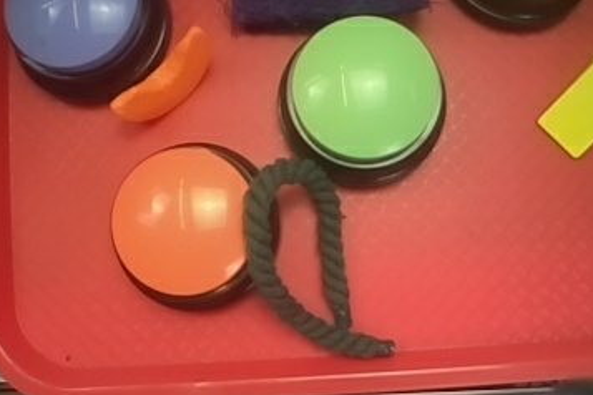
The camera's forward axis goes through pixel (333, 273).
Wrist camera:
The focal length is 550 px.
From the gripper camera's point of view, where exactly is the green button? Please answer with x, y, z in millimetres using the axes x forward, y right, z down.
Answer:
(258, 15, -86)
